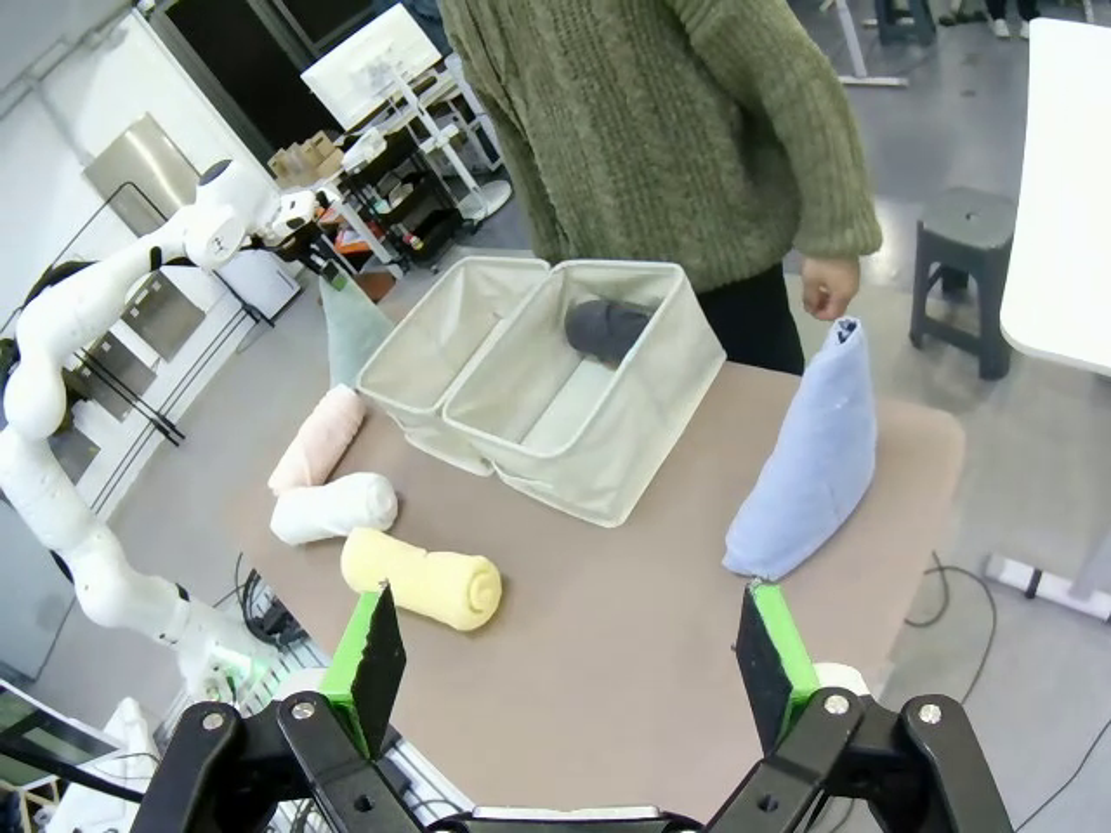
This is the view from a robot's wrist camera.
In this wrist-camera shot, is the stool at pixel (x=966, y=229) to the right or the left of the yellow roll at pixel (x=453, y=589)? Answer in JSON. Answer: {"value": "right"}
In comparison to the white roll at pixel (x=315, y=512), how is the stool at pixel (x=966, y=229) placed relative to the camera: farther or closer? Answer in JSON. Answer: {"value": "farther"}
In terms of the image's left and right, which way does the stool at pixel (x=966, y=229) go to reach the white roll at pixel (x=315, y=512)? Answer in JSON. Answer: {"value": "left"}
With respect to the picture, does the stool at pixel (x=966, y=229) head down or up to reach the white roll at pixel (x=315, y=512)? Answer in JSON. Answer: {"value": "down"}
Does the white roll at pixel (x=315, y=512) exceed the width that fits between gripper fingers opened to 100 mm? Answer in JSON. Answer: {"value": false}
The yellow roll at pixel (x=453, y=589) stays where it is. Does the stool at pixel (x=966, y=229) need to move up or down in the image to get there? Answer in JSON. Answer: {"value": "down"}
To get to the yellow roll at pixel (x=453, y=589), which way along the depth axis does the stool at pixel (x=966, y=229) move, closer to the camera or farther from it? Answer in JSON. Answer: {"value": "closer"}
